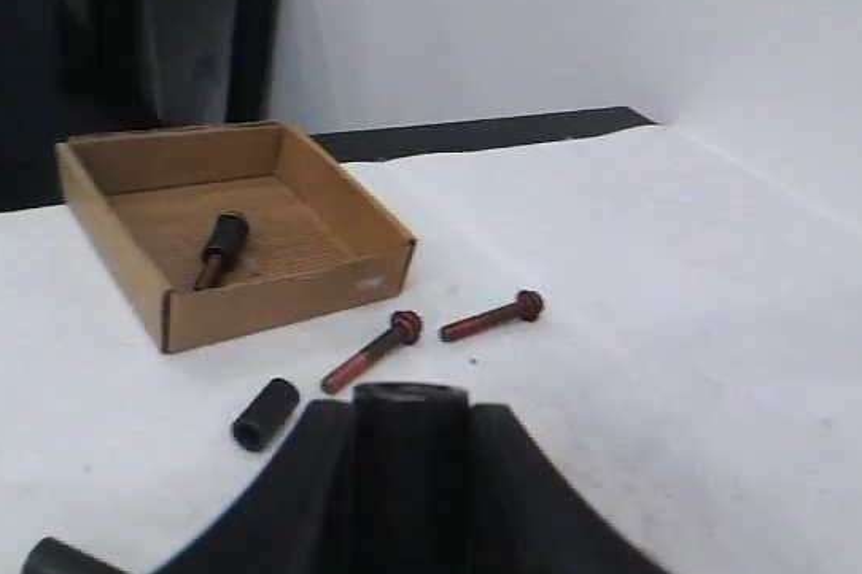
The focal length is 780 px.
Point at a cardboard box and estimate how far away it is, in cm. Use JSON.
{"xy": [147, 193], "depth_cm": 50.3}
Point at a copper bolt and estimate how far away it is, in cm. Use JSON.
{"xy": [528, 307], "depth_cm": 47.3}
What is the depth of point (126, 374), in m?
0.372
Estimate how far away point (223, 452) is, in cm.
34.5
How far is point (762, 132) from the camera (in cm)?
77.5
